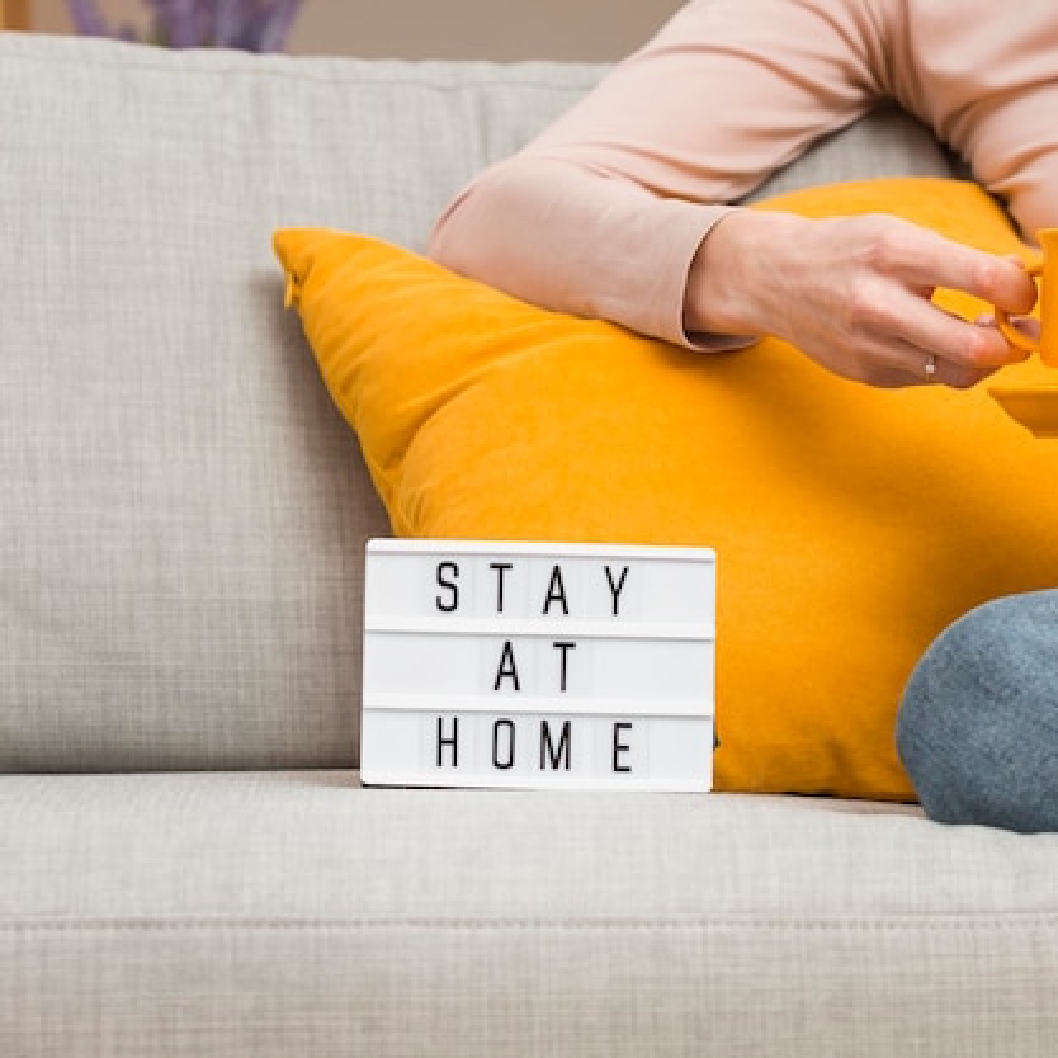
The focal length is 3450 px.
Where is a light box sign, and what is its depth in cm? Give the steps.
Pixel: (539, 666)
Endpoints: (364, 660), (714, 671)
Size in pixels = √((714 - 364)² + (671 - 660)²) = 350 px
Real size ≈ 18.0 cm
Distance from the camera = focal length · real size / size in pixels = 3450 · 18.0 / 350 = 177.4 cm
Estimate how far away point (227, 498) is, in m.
2.054
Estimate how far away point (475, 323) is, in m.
2.007
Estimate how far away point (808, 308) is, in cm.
185.2
